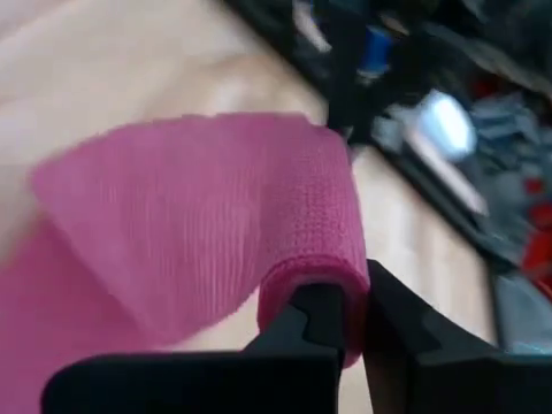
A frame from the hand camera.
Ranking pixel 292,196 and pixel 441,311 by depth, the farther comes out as pixel 441,311.
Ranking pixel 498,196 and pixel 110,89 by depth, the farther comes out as pixel 498,196.
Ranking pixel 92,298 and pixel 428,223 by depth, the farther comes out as pixel 428,223.
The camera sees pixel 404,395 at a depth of 6.0 cm.
